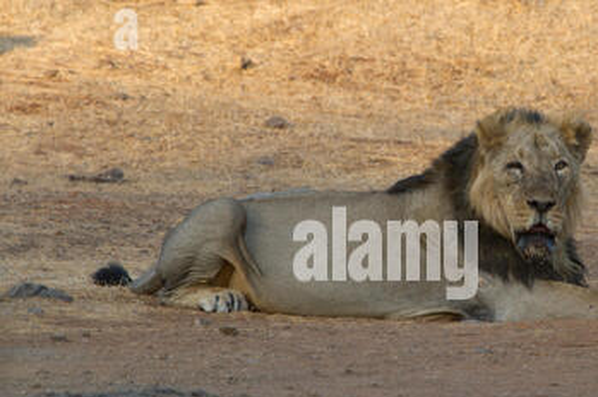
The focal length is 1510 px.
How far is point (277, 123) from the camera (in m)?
16.516
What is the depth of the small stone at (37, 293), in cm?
880.5
